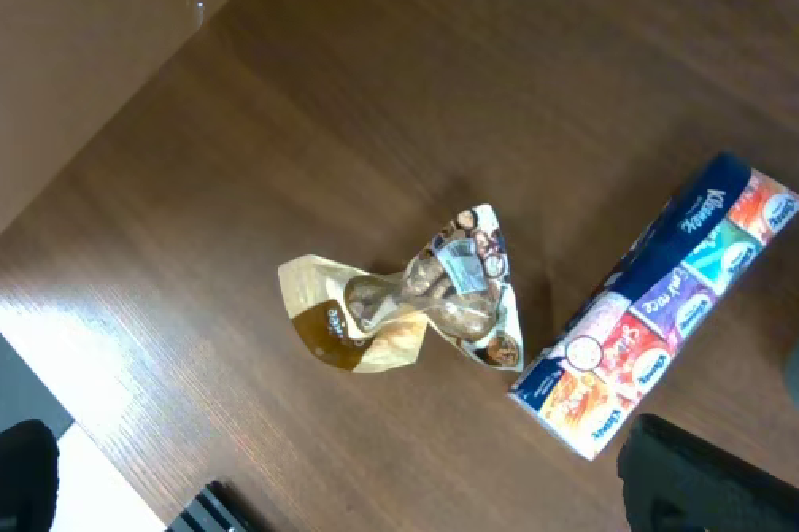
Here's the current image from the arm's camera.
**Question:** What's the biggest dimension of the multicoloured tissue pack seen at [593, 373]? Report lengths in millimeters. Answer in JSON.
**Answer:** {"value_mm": 264}

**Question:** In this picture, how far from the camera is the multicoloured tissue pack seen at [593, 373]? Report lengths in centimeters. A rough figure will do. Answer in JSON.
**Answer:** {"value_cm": 39}

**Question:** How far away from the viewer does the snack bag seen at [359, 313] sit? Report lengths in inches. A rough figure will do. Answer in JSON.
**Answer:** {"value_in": 17}

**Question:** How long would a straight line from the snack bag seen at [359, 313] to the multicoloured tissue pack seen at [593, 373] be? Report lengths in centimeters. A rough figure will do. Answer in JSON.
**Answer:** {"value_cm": 19}

